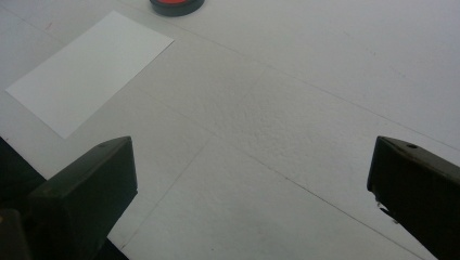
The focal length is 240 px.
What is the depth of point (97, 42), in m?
0.269
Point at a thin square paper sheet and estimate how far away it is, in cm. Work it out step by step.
Position in the image: (69, 86)
Edges: (36, 114), (137, 22)
Size in the image = √((137 − 36)² + (114 − 22)²) = 137 px
Actual size ≈ 14.7 cm
Distance from the camera = focal length × actual size / size in the image = 240 × 14.7 / 137 = 25.8 cm
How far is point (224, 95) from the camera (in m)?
0.220
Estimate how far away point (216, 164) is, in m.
0.188
